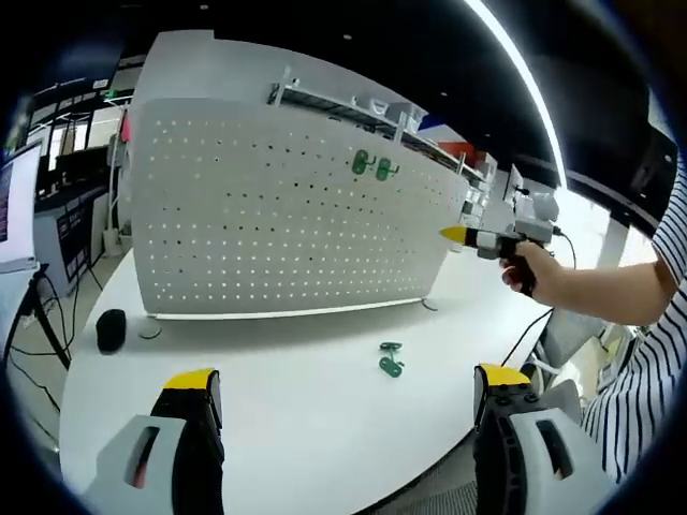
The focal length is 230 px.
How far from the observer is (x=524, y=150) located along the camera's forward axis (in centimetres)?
303.3

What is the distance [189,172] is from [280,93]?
2045 mm

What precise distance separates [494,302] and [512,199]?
1.572 metres

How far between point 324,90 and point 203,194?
2.972 metres

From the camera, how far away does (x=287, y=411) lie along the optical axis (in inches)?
10.01

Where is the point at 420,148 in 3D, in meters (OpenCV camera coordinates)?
(1.247, -1.935, 3.301)

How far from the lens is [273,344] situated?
0.363 m

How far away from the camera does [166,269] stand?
0.289 m

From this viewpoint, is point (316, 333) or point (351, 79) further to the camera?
point (351, 79)

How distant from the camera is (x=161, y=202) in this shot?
0.799 feet

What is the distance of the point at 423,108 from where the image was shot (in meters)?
3.110

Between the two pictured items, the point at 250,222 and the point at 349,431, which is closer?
the point at 349,431

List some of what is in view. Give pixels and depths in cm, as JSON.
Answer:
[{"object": "table", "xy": [268, 386], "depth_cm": 28.3}, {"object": "pegboard", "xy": [291, 205], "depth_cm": 34.8}]

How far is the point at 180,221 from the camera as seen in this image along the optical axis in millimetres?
273

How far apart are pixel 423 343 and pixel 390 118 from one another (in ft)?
9.756

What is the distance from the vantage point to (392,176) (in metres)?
0.408

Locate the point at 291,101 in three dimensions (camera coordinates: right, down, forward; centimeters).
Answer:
(-63.0, -190.3, 210.1)

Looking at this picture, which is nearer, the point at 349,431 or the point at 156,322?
the point at 349,431
